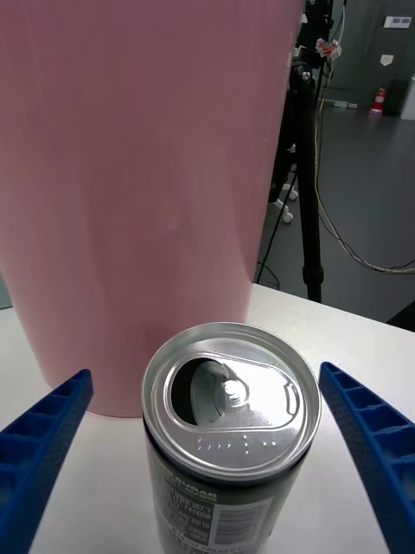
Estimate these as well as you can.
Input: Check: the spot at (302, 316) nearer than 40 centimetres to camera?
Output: yes
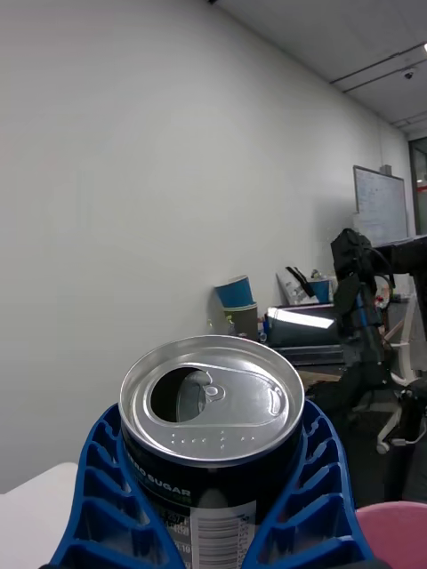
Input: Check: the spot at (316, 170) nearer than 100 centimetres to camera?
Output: no
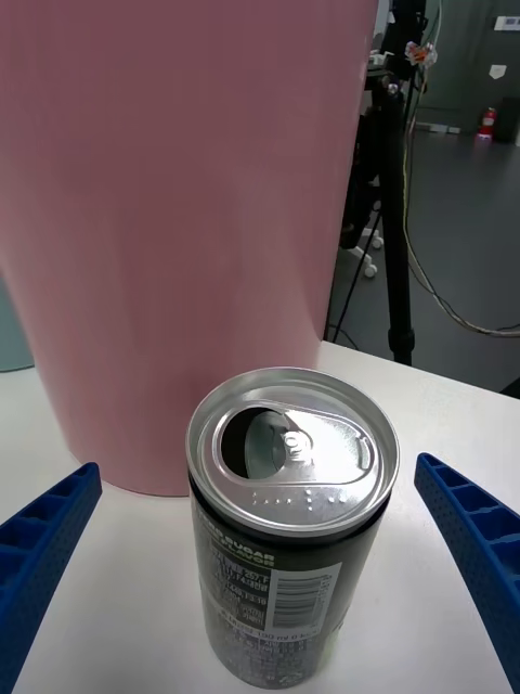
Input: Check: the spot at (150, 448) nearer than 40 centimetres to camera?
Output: yes
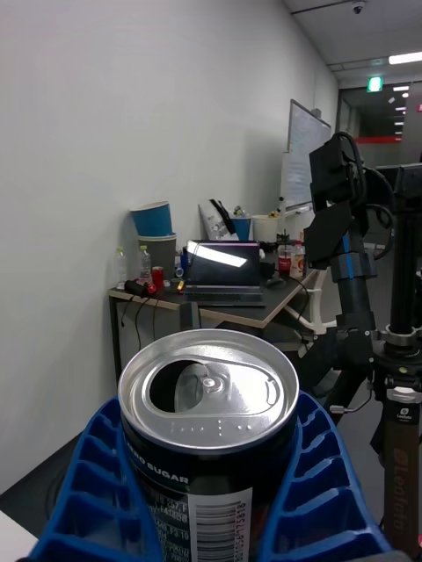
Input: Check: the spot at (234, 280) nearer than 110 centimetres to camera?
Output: no
